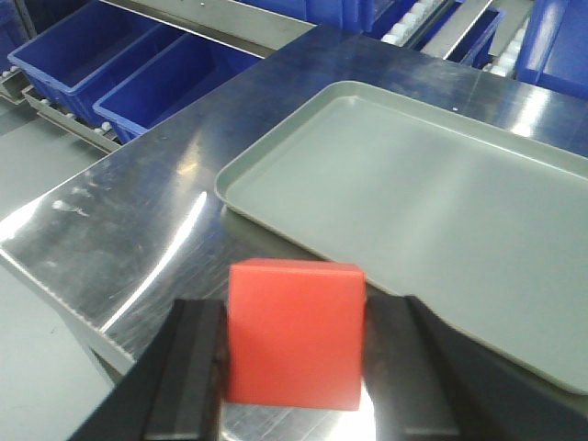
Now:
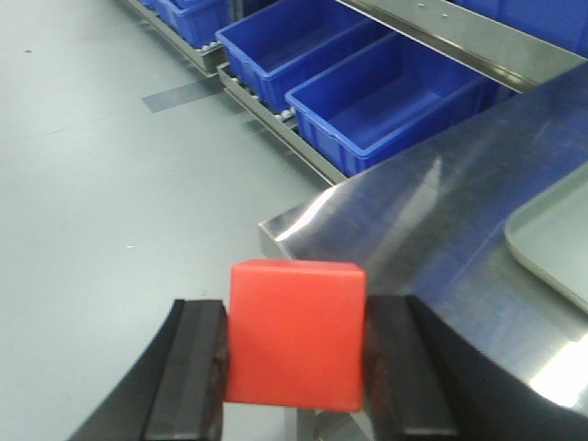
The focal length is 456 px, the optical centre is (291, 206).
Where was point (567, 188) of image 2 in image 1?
[285, 141]
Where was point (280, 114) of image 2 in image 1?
[100, 127]
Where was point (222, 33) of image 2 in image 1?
[15, 55]
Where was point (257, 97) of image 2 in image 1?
[72, 115]
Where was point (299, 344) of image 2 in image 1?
moved
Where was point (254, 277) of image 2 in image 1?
moved
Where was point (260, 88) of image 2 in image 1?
[71, 105]
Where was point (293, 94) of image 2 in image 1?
[101, 104]
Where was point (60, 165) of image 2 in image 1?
out of view
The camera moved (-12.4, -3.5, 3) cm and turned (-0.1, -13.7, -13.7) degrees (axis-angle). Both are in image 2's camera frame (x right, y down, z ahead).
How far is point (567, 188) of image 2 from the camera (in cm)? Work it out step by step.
In image 1: (285, 141)
Lens distortion: small
Without the rotation = (285, 141) rotated by (0.1, 13.7, 13.7) degrees = (411, 152)
Shift in x = 411 − 567 = -156 px
Pixels from centre = 411 − 291 = 120 px
Depth = (focal length × move right − pixels from centre × move ahead) / shift = (456 × (-12.4) − 120 × 3) / (-156) = (-5654.4 − 360) / (-156) = -6014.4 / (-156) = 38.6 cm
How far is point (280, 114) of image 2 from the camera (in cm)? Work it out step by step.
In image 1: (100, 127)
Lens distortion: small
Without the rotation = (100, 127) rotated by (0.1, 13.7, 13.7) degrees = (240, 103)
Shift in x = 240 − 280 = -40 px
Pixels from centre = 240 − 291 = -51 px
Depth = (focal length × move right − pixels from centre × move ahead) / shift = (456 × (-12.4) − (-51) × 3) / (-40) = (-5654.4 − (-153)) / (-40) = -5501.4 / (-40) = 137.5 cm
